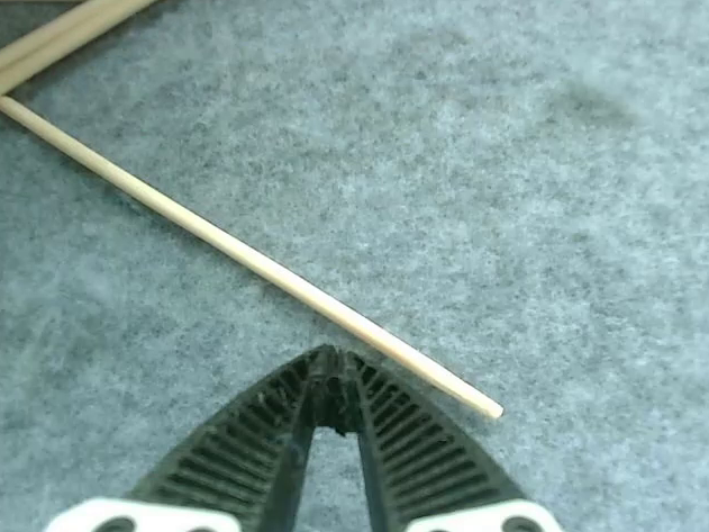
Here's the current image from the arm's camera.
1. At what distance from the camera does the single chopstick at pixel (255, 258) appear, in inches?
About 6.1 in
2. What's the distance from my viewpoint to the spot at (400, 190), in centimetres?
About 16.2 cm
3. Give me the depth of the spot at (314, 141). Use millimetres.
About 168 mm
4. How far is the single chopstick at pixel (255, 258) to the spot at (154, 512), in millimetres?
About 91 mm
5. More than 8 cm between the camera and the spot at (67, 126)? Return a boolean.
True
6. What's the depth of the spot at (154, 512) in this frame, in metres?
About 0.073 m
